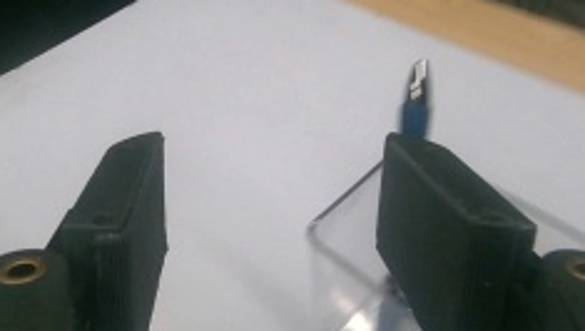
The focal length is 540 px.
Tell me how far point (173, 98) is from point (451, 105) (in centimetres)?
20.0

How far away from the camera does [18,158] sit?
0.371 metres

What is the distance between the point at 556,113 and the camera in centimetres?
37.7

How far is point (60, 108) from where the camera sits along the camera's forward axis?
1.330 feet

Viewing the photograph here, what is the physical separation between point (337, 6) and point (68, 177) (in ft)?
0.898

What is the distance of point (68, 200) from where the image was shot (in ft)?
1.124

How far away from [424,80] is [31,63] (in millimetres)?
371

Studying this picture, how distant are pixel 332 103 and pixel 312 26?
100 mm

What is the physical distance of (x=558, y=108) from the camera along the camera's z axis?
379 mm

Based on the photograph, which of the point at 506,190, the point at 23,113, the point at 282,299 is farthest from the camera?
the point at 23,113

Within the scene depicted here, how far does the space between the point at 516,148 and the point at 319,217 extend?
206 mm

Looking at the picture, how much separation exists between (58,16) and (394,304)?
76.0 cm

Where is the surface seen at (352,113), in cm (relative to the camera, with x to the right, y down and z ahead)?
(4.0, -3.7, 38.7)

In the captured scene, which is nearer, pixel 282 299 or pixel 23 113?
pixel 282 299

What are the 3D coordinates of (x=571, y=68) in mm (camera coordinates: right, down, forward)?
(207, -74, 434)

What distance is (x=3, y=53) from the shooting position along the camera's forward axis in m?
0.712

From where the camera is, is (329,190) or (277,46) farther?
(277,46)

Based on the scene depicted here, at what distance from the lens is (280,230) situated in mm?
322

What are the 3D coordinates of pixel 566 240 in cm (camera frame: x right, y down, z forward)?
(9.1, 2.5, 19.7)

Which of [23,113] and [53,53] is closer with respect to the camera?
[23,113]

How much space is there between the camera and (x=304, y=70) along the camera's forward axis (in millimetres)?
423

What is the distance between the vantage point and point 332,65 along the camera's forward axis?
1.391 feet

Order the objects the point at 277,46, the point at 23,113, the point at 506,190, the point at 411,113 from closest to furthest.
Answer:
the point at 411,113 < the point at 506,190 < the point at 23,113 < the point at 277,46
